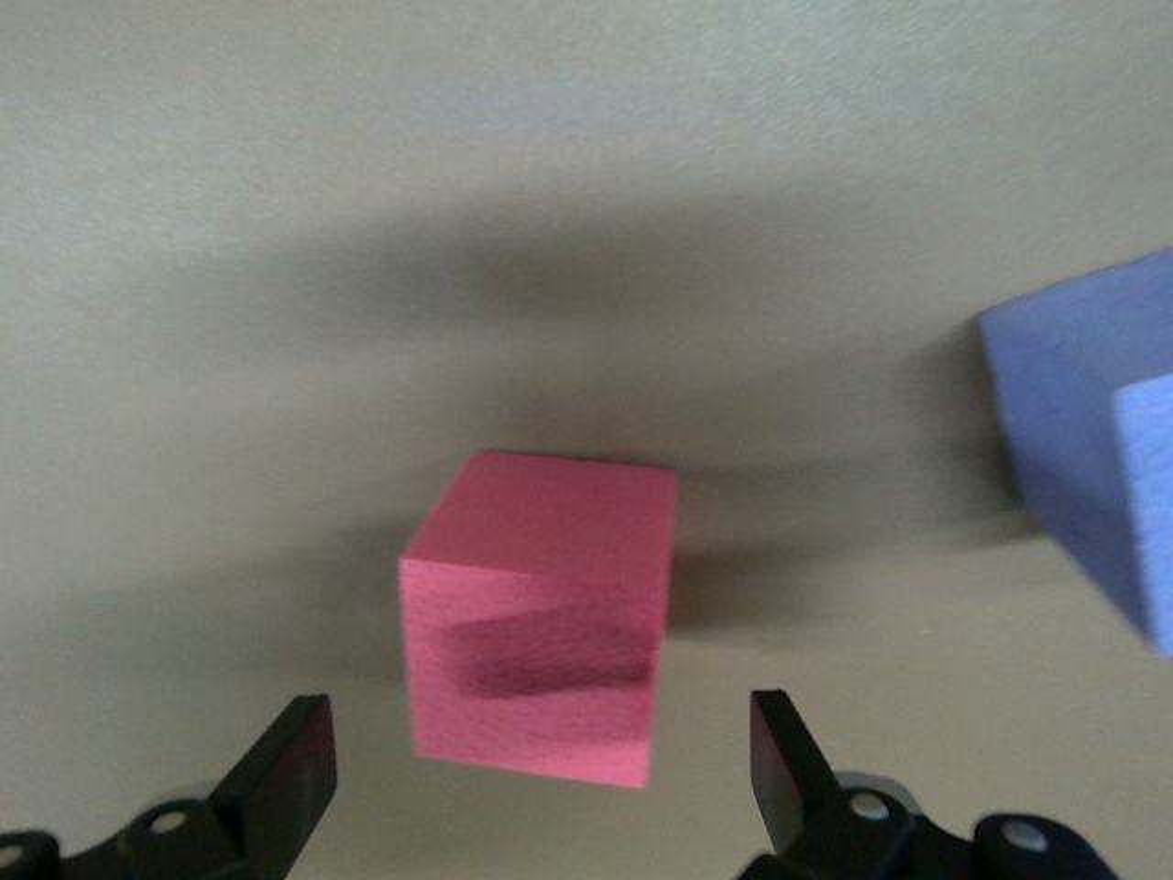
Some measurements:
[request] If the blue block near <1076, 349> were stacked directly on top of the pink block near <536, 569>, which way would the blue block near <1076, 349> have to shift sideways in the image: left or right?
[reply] Left.
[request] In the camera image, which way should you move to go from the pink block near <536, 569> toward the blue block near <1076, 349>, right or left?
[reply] Right.
